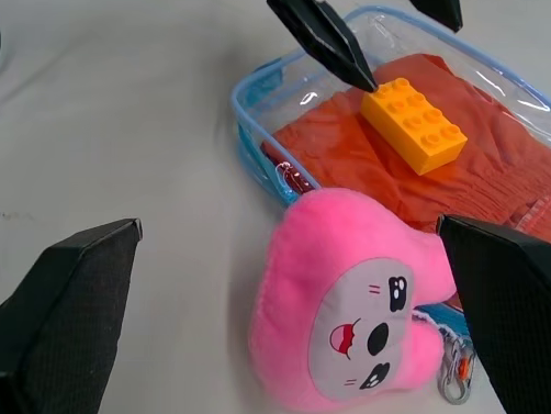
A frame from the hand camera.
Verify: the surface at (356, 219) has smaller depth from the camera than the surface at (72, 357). No
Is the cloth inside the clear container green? No, it's reddish-orange.
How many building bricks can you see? Just one.
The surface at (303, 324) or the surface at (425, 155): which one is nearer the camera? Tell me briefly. The surface at (303, 324).
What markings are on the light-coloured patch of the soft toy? It has a cartoon face with black eyes, a dark nose, a red mouth and small pink cheek lines.
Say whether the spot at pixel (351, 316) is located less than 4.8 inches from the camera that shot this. No
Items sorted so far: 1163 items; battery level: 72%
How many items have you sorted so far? 1163 items.
